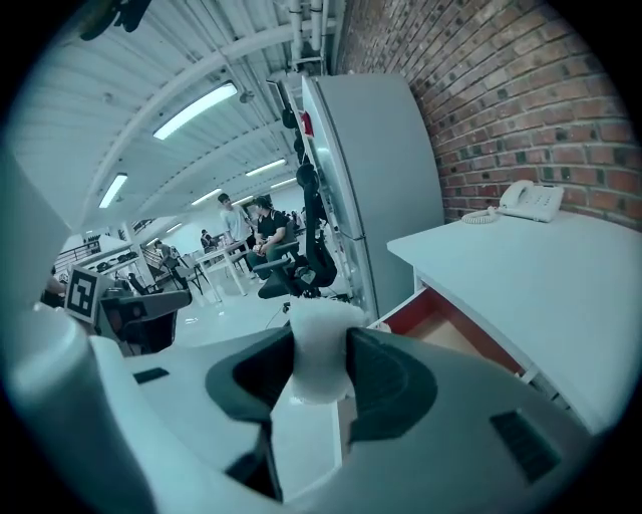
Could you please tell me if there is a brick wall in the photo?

Yes, there is.

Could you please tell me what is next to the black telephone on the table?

The telephone is actually white, and its coiled cord lies next to it.

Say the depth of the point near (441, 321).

316 millimetres

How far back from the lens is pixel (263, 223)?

2119 millimetres

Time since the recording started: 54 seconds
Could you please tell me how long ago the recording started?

54 seconds ago.

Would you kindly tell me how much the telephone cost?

Sorry, the photo can't show that.

